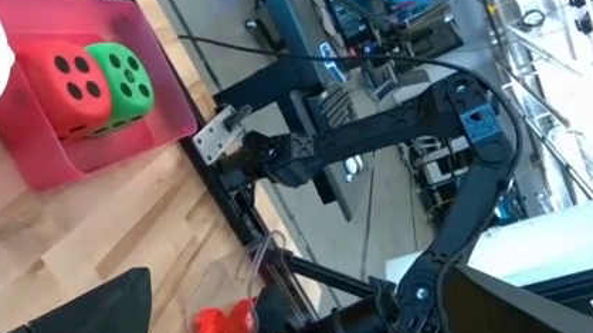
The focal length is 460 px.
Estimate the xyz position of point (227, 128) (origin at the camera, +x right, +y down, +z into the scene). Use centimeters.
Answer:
(-12.2, -6.6, 81.1)

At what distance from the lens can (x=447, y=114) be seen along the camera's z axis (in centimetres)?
57.9

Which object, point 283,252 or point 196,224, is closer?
point 196,224

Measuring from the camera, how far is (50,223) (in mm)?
426

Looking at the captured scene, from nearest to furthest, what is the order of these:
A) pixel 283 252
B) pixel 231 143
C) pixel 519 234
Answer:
pixel 283 252, pixel 231 143, pixel 519 234

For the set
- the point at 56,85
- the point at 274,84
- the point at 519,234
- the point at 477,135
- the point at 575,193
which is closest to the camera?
the point at 56,85

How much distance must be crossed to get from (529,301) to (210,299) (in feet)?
1.875

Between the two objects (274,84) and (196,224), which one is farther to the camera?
(274,84)

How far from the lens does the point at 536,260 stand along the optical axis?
3.952m

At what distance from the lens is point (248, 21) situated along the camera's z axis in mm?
3777

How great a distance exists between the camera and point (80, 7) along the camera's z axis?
1.702 ft

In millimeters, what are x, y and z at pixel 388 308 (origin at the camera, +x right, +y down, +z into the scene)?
(103, 162, 521)

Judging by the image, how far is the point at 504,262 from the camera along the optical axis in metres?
4.050

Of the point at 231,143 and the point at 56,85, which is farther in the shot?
the point at 231,143

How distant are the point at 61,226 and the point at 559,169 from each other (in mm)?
5513

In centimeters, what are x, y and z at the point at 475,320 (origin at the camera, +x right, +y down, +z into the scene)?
(3.6, 3.2, 9.4)

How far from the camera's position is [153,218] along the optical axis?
570 millimetres

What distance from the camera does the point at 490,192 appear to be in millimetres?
529

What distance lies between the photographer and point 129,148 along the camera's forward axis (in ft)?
1.855

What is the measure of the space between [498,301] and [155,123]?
1.957ft

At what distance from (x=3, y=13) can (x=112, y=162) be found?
7.26 inches

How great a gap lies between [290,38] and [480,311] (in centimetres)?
105.2

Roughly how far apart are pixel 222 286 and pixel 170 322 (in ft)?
0.428
